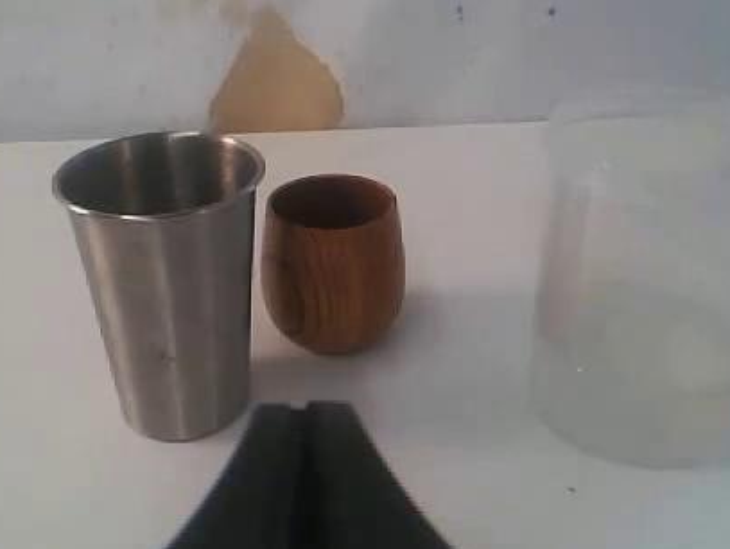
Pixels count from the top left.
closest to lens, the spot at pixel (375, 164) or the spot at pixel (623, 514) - the spot at pixel (623, 514)
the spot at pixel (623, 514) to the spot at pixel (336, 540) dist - 0.321 m
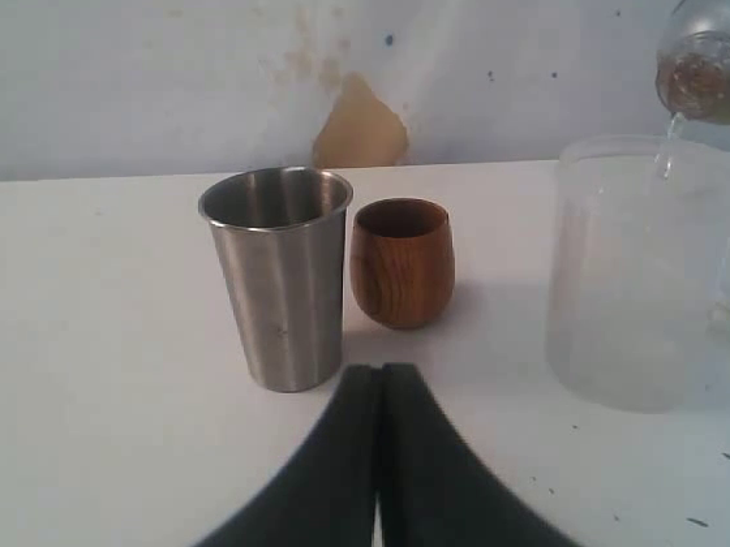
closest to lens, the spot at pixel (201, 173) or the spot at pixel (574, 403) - the spot at pixel (574, 403)
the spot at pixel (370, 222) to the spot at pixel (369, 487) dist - 0.384 m
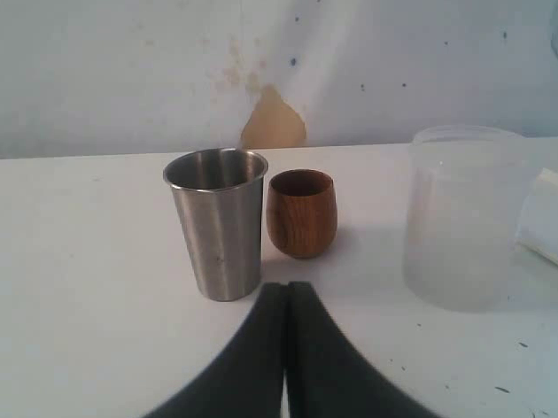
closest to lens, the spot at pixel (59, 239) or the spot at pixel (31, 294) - the spot at pixel (31, 294)
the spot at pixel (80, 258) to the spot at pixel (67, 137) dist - 0.341 m
